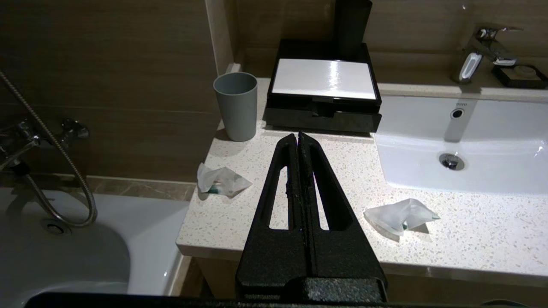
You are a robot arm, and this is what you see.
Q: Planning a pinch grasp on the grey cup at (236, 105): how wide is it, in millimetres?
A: Approximately 66 millimetres.
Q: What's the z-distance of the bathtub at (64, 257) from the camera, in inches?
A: Its depth is about 34.2 inches.
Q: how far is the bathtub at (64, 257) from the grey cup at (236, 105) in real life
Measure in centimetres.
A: It's about 83.2 centimetres.
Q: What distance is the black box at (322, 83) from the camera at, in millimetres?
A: Estimated at 554 millimetres.
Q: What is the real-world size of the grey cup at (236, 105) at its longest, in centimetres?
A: Somewhere around 12.7 centimetres.
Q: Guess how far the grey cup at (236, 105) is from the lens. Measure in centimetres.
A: Roughly 46.3 centimetres from the viewpoint.
